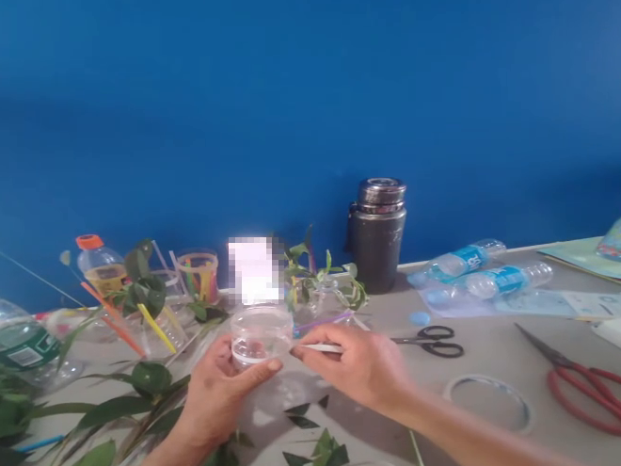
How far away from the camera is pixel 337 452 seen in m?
0.265

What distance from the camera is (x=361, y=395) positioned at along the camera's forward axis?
235mm

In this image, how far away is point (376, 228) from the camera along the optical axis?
0.484 metres

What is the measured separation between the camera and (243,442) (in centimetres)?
27.5

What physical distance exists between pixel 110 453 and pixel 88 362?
0.189m

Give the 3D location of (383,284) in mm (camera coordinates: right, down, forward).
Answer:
(137, 130, 556)

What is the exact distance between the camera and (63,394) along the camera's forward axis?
0.346 metres

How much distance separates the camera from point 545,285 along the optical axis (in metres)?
0.560

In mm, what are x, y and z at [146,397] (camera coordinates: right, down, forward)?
(-208, 274, 323)

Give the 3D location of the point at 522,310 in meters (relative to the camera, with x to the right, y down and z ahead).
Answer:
(0.358, 0.177, 0.496)

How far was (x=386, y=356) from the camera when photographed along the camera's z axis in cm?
25.2

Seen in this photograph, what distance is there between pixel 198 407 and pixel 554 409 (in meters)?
0.391

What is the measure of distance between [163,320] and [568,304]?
25.79 inches

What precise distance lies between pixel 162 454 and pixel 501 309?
21.50 inches

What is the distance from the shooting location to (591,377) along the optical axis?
0.351 m

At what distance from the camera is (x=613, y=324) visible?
1.382 feet
